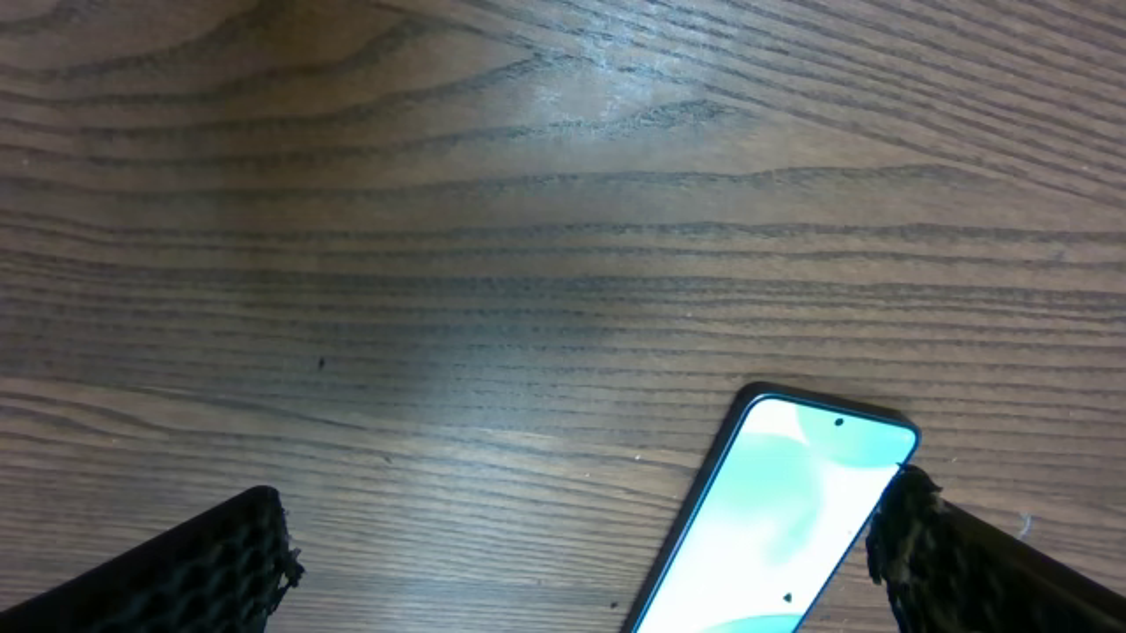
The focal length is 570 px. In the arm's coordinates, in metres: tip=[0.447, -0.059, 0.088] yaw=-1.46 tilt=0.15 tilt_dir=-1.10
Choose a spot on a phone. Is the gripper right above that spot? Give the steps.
Phone: pixel (811, 451)
Going straight down, the gripper lands at: (519, 309)
Offset right in the image ≈ 0.107 m
Offset up in the image ≈ -0.058 m
Image right, in the arm's axes = (cos(yaw), sin(yaw)) = (cos(-1.46), sin(-1.46)) = (0.111, -0.994)
Image up, in the arm's axes = (-sin(yaw), cos(yaw)) = (0.994, 0.111)
Move = offset right × image right + offset up × image up = 0.107 × (0.111, -0.994) + (-0.058) × (0.994, 0.111) = (-0.046, -0.113) m
Target = tip + move = (0.447, -0.059) + (-0.046, -0.113) = (0.401, -0.172) m
Length of the move = √((-0.046)² + (-0.113)²) = 0.122 m
Lined up (within 0.02 m)? 0.122 ≥ 0.02, so no
